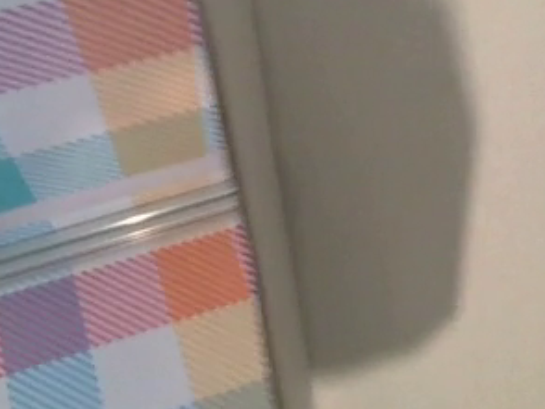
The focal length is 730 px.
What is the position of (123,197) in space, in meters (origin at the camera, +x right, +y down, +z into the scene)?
(-0.158, -0.008, 0.782)

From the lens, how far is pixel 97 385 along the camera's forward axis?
0.750 m

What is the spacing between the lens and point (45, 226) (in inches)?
30.94

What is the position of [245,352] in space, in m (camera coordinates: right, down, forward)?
(-0.027, 0.155, 0.766)

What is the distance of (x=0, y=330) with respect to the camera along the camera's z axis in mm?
775

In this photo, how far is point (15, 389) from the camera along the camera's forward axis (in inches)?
29.43

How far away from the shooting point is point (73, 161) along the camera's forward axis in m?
0.698

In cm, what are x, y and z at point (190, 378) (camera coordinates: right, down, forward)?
(-8.4, 17.8, 75.4)

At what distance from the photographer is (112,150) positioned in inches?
27.65

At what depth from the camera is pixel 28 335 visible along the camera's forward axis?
2.536ft

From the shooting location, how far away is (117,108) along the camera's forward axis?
2.121ft

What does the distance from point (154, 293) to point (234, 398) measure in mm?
144

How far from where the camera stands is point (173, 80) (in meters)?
0.635

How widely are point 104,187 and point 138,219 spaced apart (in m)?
0.068
